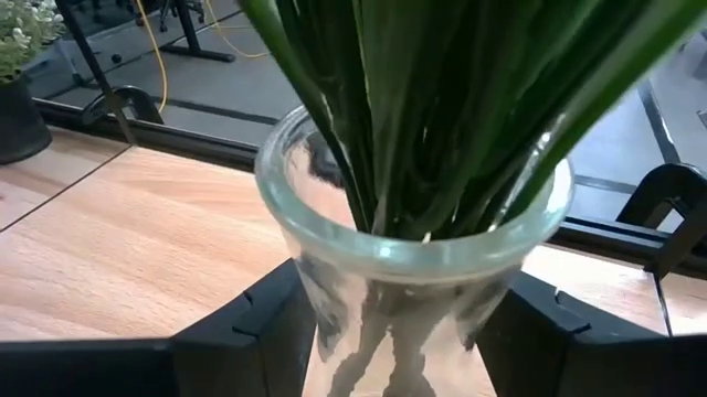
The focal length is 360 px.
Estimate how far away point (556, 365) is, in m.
0.061
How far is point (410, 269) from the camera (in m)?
0.054
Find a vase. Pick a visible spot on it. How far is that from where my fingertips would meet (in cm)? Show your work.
Where the fingertips would meet: pixel (395, 259), depth ≈ 10.9 cm
Vase: pixel (25, 137), depth ≈ 38.4 cm
Ahead = object depth − fingertip depth = 38.4 − 10.9 = 27.5 cm
Right of the fingertips ≈ -37.3 cm
Down from the fingertips ≈ -8.5 cm
Distance = √(ahead² + right² + down²) = √(27.5² + (-37.3)² + (-8.5)²) = 47.1 cm
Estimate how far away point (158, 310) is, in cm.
23.4
